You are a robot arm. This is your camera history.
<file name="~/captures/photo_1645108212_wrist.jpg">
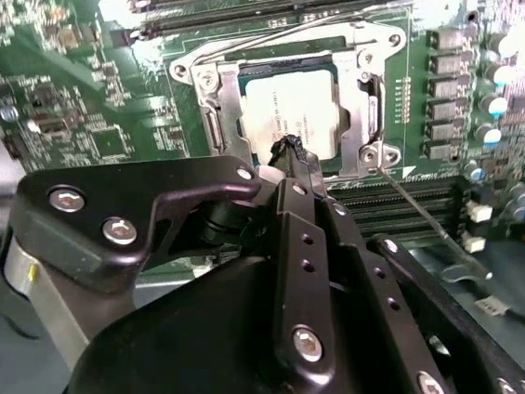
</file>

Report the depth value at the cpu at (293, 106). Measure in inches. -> around 6.4 in
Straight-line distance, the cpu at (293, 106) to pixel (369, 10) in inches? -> around 2.0 in
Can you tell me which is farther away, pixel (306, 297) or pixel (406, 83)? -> pixel (406, 83)
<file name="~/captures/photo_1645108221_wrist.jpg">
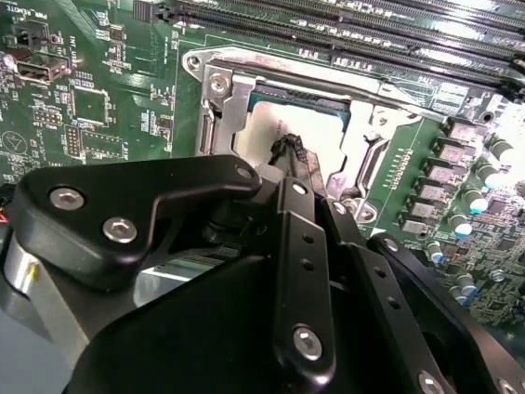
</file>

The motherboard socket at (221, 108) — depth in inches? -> around 6.3 in
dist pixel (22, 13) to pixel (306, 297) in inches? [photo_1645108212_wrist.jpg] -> around 6.6 in
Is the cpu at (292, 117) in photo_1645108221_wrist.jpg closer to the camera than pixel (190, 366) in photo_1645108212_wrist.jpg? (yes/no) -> no
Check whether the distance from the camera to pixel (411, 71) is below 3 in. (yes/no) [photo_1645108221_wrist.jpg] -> no
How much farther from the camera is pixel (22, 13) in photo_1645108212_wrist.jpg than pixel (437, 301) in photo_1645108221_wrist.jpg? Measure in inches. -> 2.1 in
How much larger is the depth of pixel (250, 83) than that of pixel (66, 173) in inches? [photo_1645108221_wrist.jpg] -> around 2.7 in
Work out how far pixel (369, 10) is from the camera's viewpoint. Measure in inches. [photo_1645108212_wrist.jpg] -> around 5.8 in
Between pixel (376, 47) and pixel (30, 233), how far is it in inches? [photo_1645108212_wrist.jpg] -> around 5.7 in
